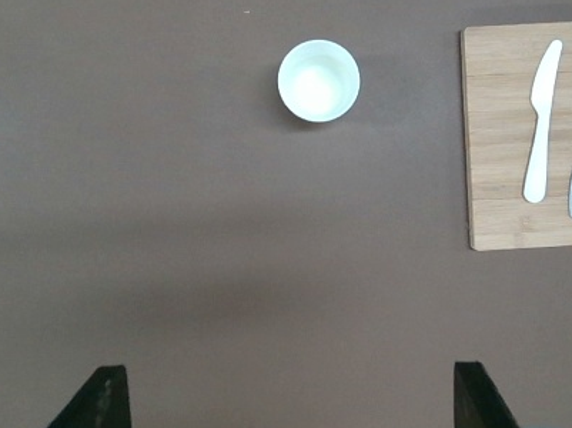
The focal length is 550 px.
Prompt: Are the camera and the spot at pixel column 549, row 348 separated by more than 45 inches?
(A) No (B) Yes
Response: A

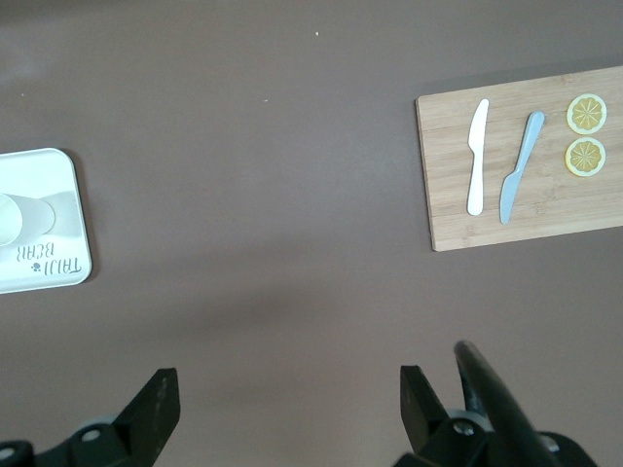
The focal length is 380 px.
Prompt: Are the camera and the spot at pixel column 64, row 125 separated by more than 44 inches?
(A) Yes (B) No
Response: B

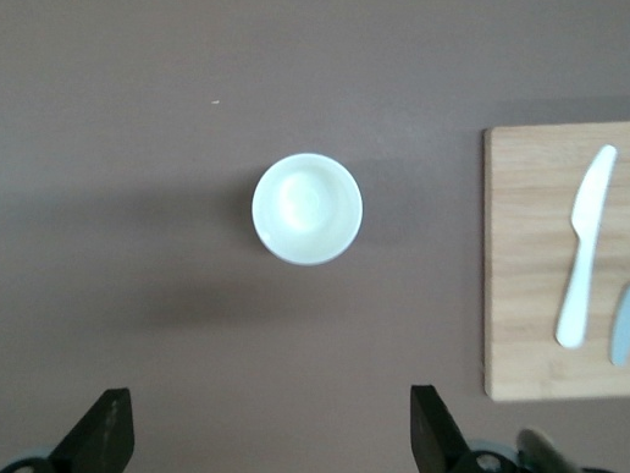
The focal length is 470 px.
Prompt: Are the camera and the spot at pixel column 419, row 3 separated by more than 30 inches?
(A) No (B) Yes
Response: A

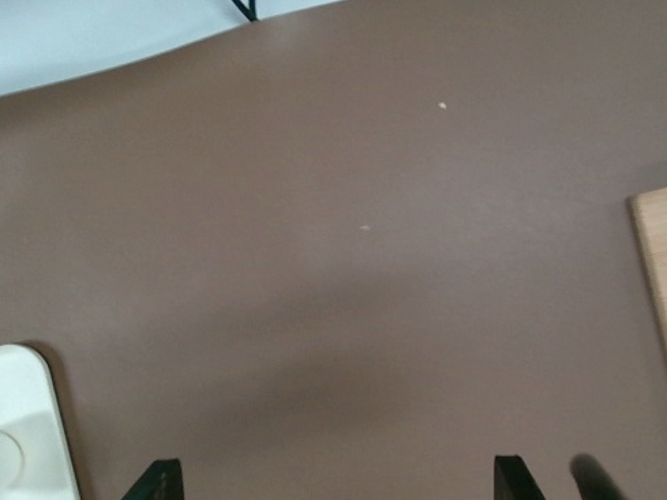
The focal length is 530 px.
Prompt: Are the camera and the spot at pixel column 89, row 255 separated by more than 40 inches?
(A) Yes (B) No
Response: B

